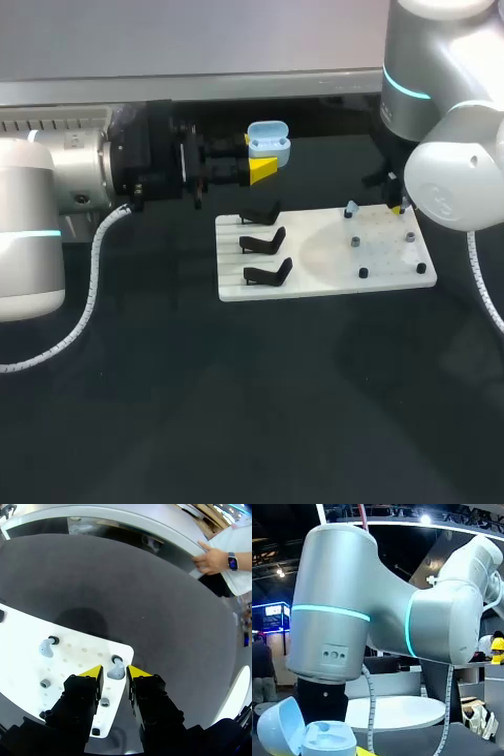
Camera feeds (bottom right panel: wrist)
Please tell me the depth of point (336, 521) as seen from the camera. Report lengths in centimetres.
330.0 centimetres.
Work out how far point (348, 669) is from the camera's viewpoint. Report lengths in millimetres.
Somewhere near 237 millimetres.
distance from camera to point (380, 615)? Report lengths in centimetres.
The camera is 25.1 centimetres from point (380, 615).
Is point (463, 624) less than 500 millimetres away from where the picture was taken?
Yes.
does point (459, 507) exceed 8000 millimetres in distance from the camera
No.
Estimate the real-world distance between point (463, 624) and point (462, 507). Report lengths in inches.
Roughly 161.9 inches.
